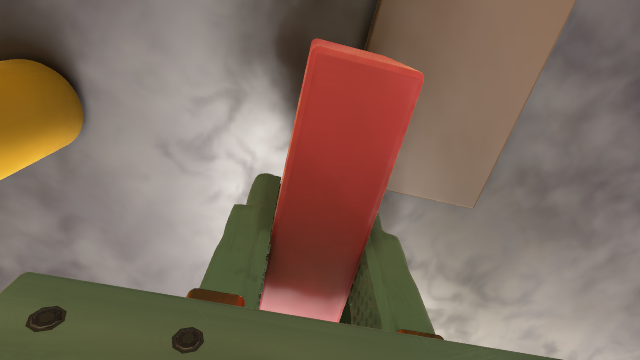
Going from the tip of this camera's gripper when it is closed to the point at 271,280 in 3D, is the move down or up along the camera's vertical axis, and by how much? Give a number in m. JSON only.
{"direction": "down", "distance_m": 0.022}

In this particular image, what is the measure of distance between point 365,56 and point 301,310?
0.084 metres

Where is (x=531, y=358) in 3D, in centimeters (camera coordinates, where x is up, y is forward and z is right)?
(-3.5, 6.9, 4.2)

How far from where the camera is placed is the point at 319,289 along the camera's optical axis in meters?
0.115

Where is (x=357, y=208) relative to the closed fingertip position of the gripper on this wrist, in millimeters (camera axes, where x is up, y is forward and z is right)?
(2, -49, 15)

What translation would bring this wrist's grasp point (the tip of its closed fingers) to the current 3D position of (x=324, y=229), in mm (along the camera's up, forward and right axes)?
(-5, -47, 5)

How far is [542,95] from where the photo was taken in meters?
0.208

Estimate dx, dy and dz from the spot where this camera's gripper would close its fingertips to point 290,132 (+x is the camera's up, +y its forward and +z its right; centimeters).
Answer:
(4.0, 6.2, -1.5)

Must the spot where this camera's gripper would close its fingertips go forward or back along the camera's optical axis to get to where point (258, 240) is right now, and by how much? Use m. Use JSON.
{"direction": "back", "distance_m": 0.049}

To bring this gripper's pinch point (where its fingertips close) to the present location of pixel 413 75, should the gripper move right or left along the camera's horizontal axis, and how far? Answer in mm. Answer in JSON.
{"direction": "right", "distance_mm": 27}

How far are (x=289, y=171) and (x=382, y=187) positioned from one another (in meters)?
0.027

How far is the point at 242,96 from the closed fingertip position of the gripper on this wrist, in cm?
8.9

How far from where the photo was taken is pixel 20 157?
16.3 cm

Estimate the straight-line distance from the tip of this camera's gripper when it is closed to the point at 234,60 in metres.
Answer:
0.100

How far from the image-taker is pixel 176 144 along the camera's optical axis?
0.216m

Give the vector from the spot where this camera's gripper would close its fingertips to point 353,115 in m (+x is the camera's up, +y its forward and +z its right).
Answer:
(0.027, -0.061, 0.012)

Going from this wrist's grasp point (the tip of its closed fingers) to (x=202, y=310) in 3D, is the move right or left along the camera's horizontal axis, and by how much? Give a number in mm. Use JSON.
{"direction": "left", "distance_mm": 17}

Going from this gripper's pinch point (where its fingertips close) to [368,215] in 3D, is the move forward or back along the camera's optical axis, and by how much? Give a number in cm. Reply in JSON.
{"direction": "back", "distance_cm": 4.8}

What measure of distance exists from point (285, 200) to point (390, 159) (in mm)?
32

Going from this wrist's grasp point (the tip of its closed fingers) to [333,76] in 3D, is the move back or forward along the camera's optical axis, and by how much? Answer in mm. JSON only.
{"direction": "back", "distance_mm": 65}
